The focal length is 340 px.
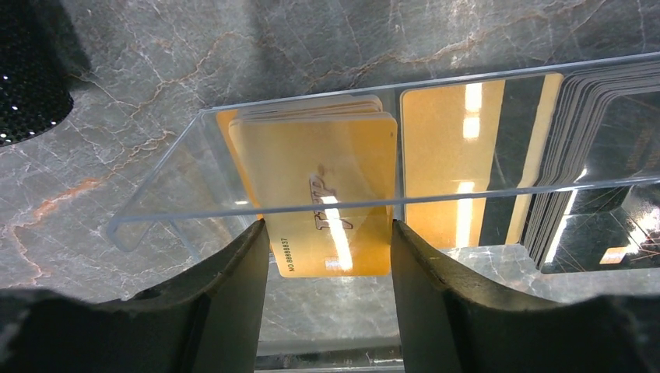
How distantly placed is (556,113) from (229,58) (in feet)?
0.40

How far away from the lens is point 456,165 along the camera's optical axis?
13.8cm

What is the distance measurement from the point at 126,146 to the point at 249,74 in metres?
0.07

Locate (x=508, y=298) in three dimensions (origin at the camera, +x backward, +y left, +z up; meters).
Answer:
(-0.069, -0.035, -0.023)

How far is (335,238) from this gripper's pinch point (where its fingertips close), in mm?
6

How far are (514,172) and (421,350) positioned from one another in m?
0.08

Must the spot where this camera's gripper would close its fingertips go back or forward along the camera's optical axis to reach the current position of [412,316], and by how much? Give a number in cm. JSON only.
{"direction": "back", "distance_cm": 4.2}

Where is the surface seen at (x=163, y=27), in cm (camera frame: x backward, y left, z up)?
(-11.3, 5.8, 5.5)

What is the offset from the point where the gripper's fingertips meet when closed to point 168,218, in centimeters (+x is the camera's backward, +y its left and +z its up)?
(-2.4, 8.4, 0.2)

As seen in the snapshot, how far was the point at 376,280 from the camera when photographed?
0.20 m

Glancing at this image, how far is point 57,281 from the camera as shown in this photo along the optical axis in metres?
0.22

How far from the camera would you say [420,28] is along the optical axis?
11.1cm

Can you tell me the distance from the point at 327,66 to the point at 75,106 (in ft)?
0.34

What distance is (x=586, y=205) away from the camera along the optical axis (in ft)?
0.41

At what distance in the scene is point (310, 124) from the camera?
0.371 feet

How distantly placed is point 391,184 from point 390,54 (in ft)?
0.15

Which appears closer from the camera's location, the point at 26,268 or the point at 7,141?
the point at 7,141

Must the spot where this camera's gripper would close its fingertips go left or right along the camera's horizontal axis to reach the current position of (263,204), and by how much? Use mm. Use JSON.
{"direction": "left", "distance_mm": 27}

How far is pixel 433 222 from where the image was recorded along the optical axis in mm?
160

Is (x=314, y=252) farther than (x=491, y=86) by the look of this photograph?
Yes

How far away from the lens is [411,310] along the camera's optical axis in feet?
0.36

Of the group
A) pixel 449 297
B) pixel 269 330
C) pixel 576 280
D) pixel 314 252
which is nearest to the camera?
pixel 449 297

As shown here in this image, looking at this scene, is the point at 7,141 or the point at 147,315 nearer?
the point at 147,315

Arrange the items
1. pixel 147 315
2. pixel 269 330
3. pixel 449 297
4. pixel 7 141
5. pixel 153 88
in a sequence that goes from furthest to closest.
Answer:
pixel 269 330 > pixel 153 88 > pixel 7 141 > pixel 449 297 > pixel 147 315

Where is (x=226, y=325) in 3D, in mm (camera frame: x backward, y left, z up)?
(-83, 27, -34)

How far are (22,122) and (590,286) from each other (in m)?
0.28

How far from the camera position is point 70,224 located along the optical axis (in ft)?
0.59
